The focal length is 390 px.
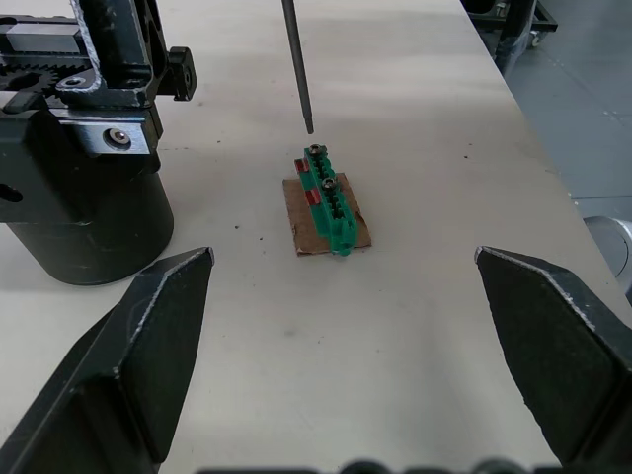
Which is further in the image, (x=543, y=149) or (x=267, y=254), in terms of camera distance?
(x=543, y=149)

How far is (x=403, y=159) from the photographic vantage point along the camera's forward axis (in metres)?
0.178

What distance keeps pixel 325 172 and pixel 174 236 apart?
0.203 feet

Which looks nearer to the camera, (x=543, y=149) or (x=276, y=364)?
(x=276, y=364)

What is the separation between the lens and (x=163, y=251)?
141 millimetres

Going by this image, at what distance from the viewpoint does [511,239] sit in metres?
0.146

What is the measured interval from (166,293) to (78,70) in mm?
73

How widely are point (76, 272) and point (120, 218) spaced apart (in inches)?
1.02

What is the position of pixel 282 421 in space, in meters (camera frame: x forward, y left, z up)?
(0.104, 0.009, -0.050)

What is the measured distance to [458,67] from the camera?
0.787ft

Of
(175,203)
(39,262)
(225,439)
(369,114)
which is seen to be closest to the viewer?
(225,439)

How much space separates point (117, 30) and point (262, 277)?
8.2 centimetres

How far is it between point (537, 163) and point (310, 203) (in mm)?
110

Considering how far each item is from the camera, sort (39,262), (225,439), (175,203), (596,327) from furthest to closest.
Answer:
1. (175,203)
2. (39,262)
3. (225,439)
4. (596,327)

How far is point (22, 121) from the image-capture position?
0.078m

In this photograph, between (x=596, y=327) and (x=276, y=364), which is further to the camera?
(x=276, y=364)

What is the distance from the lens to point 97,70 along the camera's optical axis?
8.4 centimetres

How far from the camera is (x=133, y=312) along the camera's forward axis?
0.210ft

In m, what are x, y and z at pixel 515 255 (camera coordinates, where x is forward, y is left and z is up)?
(0.087, -0.045, -0.004)

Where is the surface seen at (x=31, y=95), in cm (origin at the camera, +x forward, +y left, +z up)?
(8.5, 6.3, 3.1)

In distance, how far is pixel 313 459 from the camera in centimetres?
9.8

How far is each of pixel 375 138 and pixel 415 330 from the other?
0.101 meters

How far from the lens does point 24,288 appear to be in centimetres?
13.1
